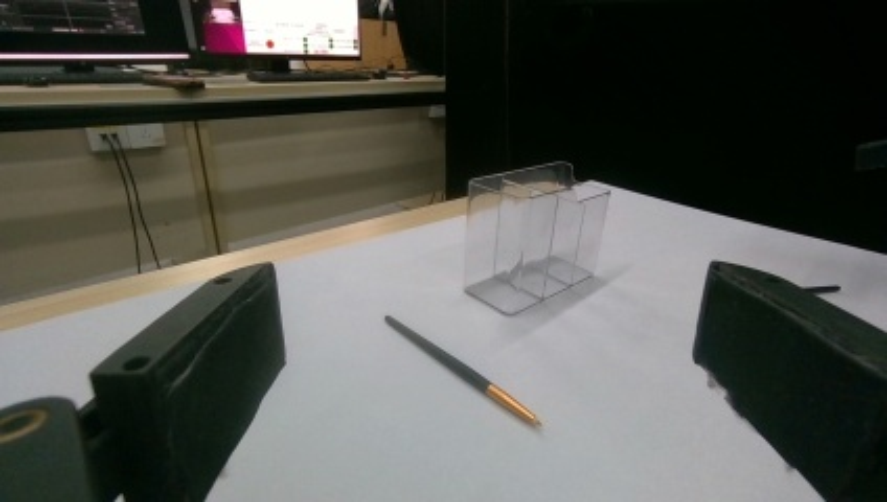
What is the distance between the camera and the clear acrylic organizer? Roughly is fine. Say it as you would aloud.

Three hundred forty-nine millimetres

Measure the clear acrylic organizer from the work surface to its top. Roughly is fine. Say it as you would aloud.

Ninety-eight millimetres

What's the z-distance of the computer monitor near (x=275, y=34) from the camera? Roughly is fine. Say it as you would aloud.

One thousand seven hundred three millimetres

